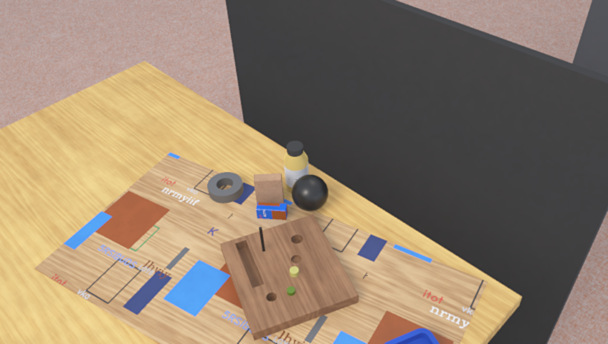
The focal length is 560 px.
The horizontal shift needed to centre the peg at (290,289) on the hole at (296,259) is 6.6 cm.
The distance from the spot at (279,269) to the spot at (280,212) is 12.7 cm.
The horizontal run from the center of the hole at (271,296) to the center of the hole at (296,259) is 8.2 cm.
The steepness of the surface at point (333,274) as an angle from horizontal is 0°.
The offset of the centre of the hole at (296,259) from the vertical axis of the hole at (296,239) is 4.3 cm.
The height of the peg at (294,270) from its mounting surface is 0.9 cm.
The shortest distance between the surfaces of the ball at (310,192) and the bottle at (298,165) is 0.6 cm.
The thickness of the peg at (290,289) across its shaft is 1.3 cm.
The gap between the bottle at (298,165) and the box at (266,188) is 2.1 cm.
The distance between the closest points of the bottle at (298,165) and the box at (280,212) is 5.2 cm.
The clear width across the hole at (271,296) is 1.7 cm.
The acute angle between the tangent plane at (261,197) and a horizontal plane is 90°.
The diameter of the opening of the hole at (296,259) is 1.7 cm.
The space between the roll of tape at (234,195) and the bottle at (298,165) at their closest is 8.2 cm.
